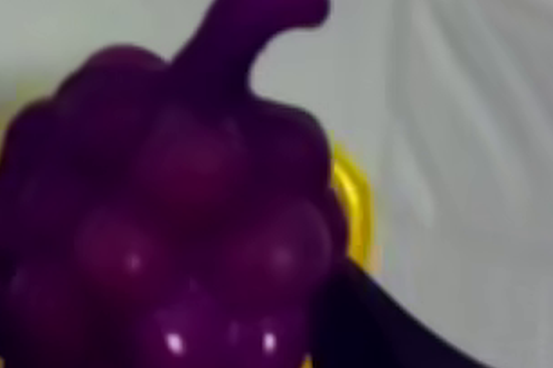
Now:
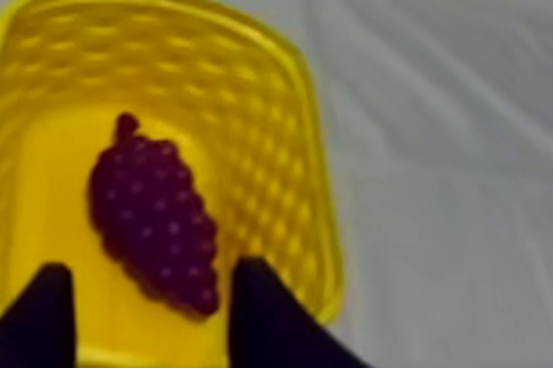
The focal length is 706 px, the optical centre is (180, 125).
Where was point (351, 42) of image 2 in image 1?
[432, 72]
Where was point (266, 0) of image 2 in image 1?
[349, 1]
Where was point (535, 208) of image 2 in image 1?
out of view
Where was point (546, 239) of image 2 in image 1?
out of view
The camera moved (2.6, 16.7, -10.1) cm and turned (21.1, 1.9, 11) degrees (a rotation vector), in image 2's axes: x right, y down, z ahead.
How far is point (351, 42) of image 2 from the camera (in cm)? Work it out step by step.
Match in image 1: (432, 72)
Lens distortion: too large to triangulate
Depth ≈ 55.0 cm
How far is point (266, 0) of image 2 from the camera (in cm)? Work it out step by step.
Match in image 1: (349, 1)
Lens distortion: too large to triangulate
Depth ≈ 55.6 cm
